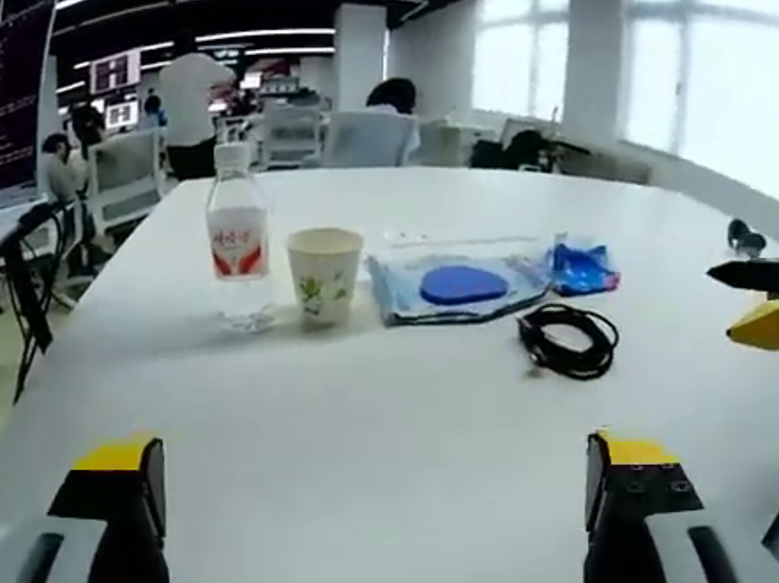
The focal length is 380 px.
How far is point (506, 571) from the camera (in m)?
0.152
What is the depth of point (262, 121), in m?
2.986
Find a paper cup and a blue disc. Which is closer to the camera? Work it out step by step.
Paper cup: pixel (336, 262), depth ≈ 34.2 cm
Blue disc: pixel (446, 285), depth ≈ 42.5 cm
Comparison: 34.2 < 42.5
Closer: paper cup
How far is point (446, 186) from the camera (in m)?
0.910
